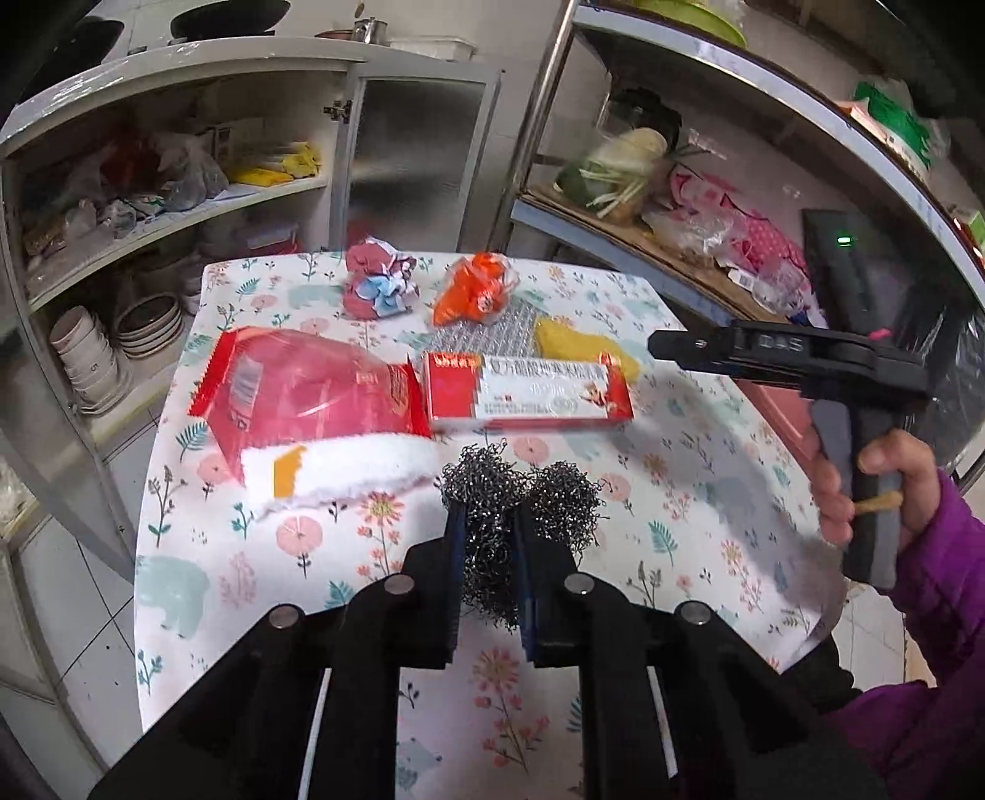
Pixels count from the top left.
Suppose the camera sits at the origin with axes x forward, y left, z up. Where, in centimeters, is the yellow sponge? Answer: 26.8, -5.2, 5.4
